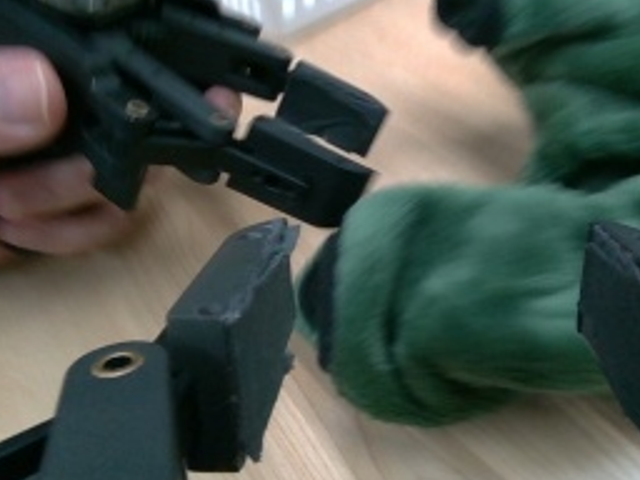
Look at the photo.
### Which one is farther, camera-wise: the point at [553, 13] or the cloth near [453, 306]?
the point at [553, 13]

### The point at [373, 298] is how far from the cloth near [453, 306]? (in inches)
0.9 in

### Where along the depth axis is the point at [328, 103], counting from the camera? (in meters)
0.199 m

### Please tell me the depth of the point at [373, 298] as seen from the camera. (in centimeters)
15.1 cm

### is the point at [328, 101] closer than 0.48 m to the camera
yes

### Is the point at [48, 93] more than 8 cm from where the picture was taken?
yes

